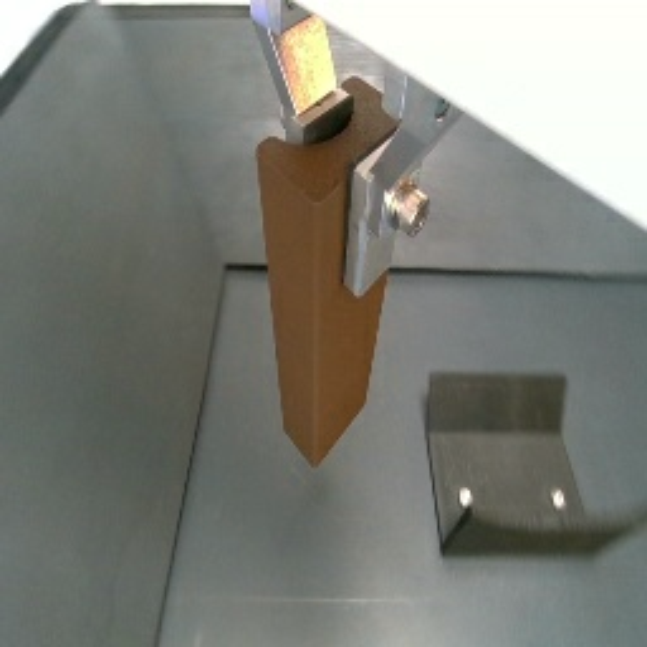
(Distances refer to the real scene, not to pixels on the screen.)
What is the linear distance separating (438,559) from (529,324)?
0.713 feet

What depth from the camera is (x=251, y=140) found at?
42.5 cm

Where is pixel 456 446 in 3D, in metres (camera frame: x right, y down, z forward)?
(0.122, 0.078, 0.343)

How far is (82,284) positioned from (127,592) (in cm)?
17.2

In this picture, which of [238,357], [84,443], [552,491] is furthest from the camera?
[238,357]

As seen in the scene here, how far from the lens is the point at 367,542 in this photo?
31.2cm

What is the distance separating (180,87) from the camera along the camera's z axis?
42.0 cm

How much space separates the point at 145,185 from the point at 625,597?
0.478 m

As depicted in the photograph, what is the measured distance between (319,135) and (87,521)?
246 millimetres

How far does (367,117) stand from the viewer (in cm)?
14.1

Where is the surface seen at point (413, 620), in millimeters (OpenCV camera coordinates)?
(71, 161, 286)

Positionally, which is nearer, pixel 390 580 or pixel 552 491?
pixel 390 580

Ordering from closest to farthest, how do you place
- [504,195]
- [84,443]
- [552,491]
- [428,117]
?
[428,117] → [84,443] → [552,491] → [504,195]

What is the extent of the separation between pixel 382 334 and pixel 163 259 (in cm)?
22.2

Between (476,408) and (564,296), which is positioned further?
(564,296)

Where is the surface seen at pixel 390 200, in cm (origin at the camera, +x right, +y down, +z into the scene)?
(2.2, -2.8, 11.7)

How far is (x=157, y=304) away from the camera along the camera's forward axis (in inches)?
13.89

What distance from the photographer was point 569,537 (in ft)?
0.901

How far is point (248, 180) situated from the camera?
429 mm

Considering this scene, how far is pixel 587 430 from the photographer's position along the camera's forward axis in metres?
0.357

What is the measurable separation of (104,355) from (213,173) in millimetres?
197

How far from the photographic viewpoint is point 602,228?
0.435m

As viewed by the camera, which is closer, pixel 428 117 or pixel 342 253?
pixel 428 117
